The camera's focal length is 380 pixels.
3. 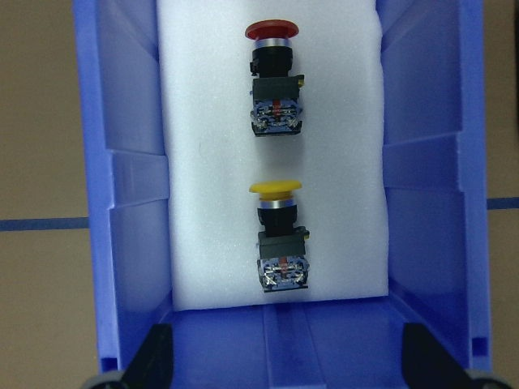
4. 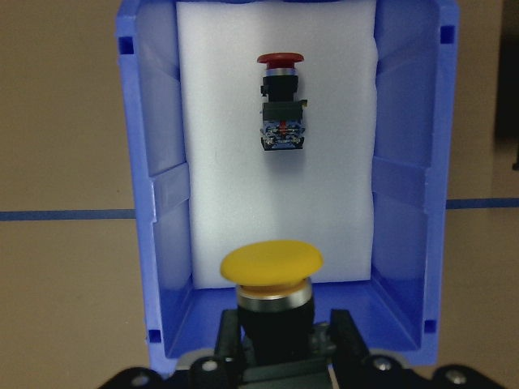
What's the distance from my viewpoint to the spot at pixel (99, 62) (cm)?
38.0
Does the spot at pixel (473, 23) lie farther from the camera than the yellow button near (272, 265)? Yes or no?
yes
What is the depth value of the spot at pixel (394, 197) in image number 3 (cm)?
28.2
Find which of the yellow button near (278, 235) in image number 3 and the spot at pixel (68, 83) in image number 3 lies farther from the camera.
spot at pixel (68, 83) in image number 3
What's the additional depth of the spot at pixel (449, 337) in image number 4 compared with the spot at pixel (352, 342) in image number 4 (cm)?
30.9
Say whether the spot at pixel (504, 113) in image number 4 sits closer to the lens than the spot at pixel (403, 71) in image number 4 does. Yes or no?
no
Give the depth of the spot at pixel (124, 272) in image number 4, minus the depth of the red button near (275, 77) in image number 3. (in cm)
15.8
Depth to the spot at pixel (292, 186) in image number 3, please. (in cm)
26.4
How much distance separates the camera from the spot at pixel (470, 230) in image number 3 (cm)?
18.9
